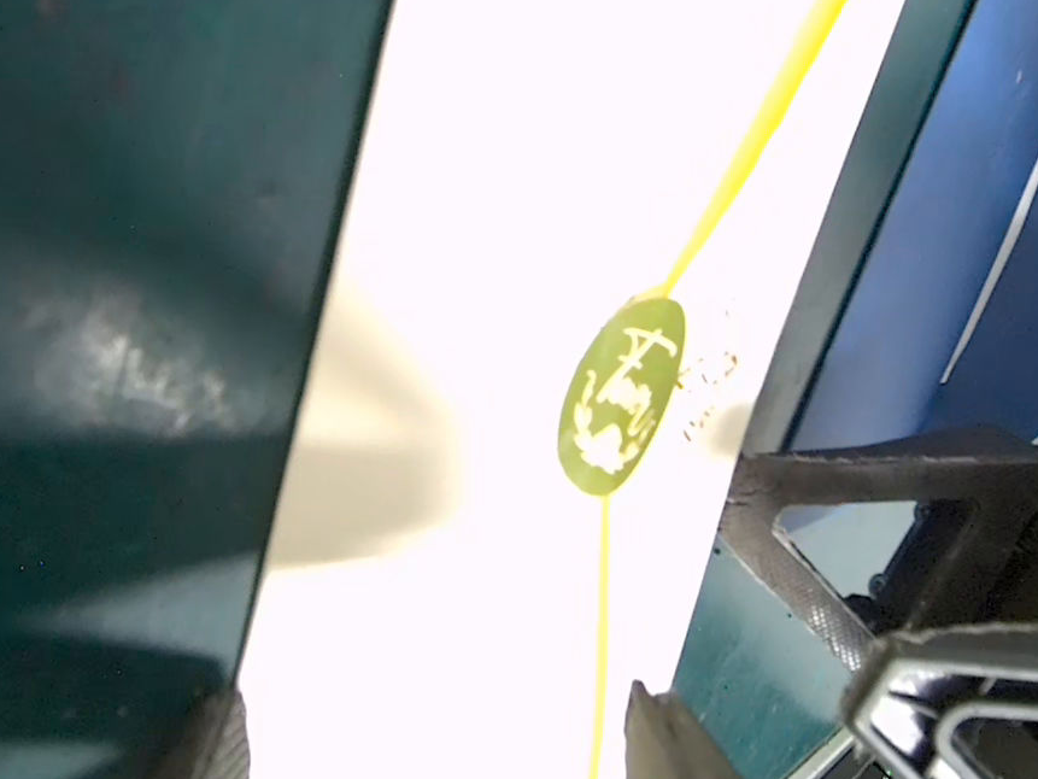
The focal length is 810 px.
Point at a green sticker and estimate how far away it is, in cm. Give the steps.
Pixel: (620, 390)
Edges: (577, 486), (661, 297)
Apparent size = √((661 − 577)² + (486 − 297)²) = 207 px
Real size ≈ 3.2 cm
Depth = focal length × real size ÷ apparent size = 810 × 3.2 ÷ 207 = 12.5 cm
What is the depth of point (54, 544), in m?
0.073
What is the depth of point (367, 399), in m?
0.093
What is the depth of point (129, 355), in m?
0.071
